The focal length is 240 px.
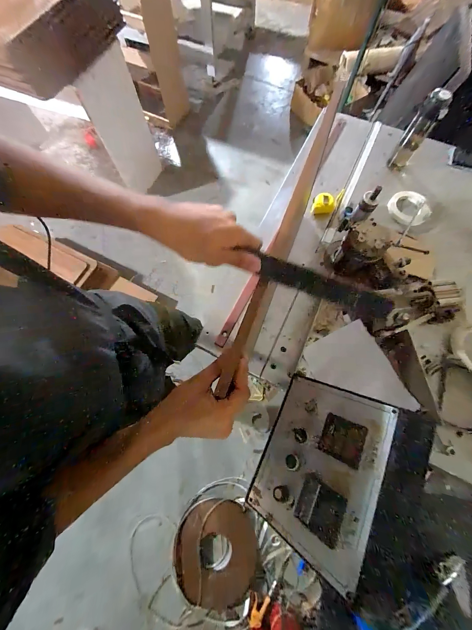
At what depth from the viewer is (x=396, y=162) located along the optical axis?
904mm

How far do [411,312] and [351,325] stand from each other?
0.544ft

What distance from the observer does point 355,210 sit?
2.665 ft

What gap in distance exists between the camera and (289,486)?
0.435 metres

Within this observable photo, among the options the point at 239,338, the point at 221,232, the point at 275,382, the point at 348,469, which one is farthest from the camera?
the point at 275,382

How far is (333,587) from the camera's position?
33.2cm

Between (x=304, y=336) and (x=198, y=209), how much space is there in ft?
1.698

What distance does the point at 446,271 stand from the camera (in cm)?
74.6

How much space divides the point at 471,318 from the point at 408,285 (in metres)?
0.184

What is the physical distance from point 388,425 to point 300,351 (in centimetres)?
31.9

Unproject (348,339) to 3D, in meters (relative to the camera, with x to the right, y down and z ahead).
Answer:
(0.338, 0.074, 0.710)

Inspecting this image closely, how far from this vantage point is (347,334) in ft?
2.334

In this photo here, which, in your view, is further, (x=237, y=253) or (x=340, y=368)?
(x=340, y=368)

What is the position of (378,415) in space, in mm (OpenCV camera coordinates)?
(249, 175, 414)

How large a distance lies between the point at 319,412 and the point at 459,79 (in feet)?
7.314

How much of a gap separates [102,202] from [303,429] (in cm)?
50.4

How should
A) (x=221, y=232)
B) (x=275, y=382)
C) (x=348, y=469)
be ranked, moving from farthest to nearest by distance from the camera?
(x=275, y=382), (x=348, y=469), (x=221, y=232)

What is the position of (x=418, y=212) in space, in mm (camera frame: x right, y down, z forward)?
(623, -349, 806)

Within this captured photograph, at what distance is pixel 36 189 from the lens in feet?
0.803

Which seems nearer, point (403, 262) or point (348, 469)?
point (348, 469)

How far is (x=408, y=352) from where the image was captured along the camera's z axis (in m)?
0.663

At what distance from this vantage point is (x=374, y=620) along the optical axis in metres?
0.295

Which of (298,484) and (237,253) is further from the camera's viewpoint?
(298,484)
